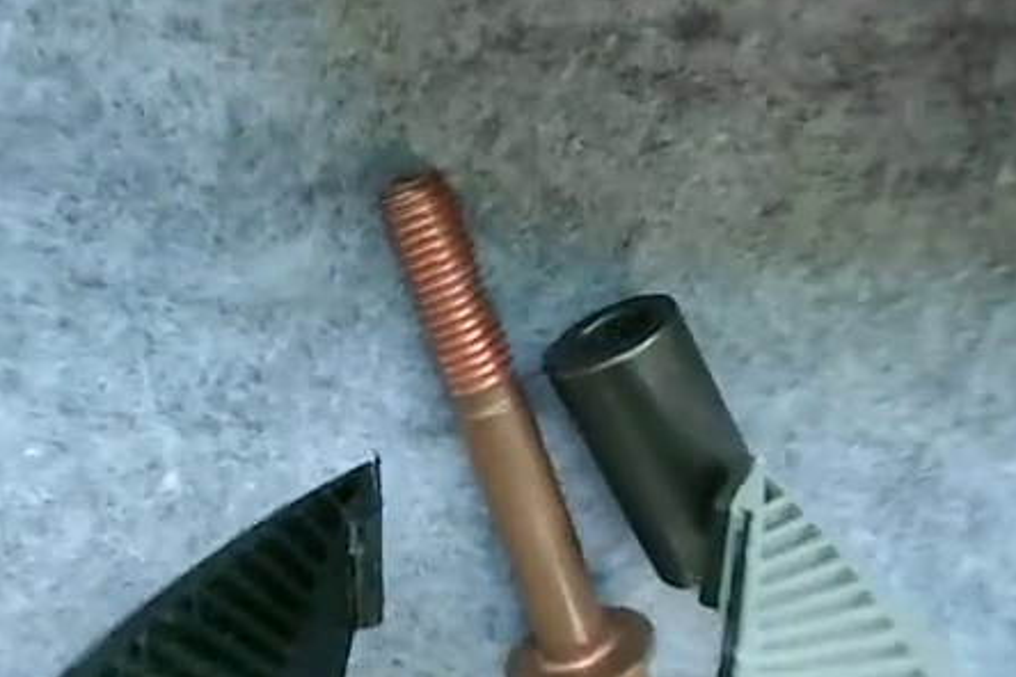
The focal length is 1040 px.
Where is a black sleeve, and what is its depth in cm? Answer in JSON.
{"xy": [637, 403], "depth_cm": 11.6}
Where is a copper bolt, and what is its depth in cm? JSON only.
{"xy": [499, 444], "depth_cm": 12.2}
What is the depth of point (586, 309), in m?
0.12
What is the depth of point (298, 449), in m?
0.13
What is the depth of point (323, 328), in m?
0.12
